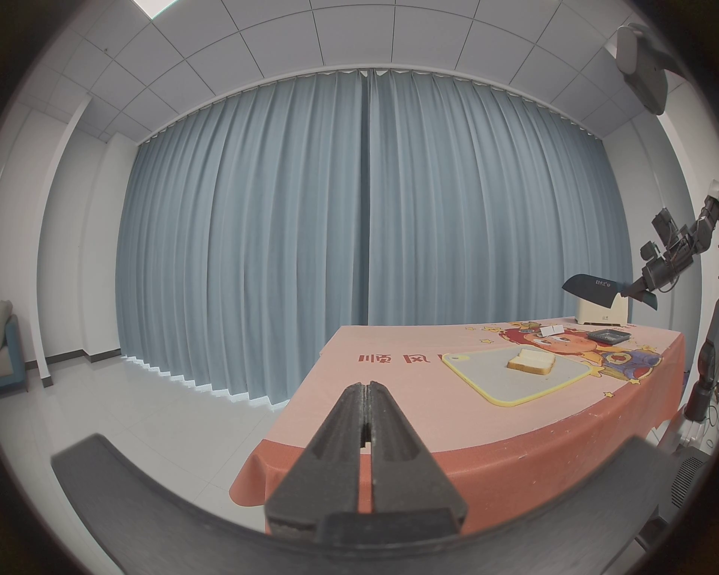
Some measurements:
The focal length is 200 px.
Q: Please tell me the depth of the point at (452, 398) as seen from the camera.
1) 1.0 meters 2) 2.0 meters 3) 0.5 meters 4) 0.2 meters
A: 4)
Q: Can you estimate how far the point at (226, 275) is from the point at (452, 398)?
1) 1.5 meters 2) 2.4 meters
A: 1)
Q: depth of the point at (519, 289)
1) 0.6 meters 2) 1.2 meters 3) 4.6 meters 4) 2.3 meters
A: 2)
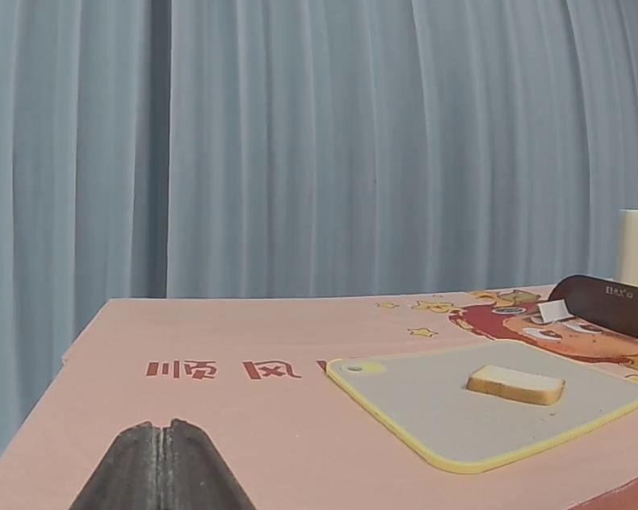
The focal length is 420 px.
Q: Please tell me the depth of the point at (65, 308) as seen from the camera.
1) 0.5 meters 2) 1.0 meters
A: 2)
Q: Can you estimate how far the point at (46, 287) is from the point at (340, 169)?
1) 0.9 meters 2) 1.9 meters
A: 1)
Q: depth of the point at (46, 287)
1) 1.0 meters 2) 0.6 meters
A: 1)
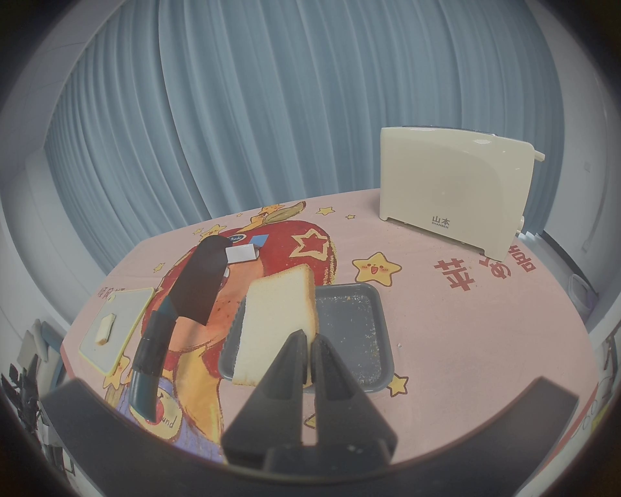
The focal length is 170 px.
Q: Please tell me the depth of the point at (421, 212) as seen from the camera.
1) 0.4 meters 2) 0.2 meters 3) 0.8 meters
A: 2)
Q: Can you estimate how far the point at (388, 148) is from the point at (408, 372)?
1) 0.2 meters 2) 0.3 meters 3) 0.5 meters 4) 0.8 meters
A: 2)
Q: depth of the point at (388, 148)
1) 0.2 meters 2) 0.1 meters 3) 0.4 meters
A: 1)
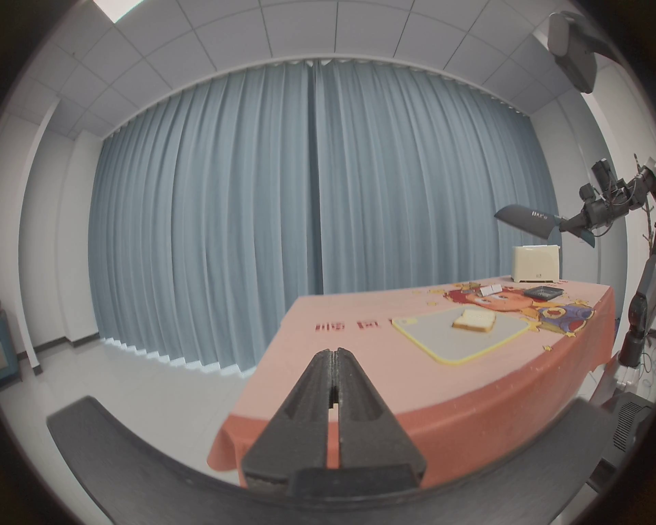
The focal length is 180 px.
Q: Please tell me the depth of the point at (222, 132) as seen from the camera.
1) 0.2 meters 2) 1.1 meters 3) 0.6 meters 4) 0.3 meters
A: 2)
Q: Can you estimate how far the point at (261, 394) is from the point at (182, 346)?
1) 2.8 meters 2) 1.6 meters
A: 2)
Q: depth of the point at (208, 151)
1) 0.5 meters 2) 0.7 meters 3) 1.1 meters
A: 3)
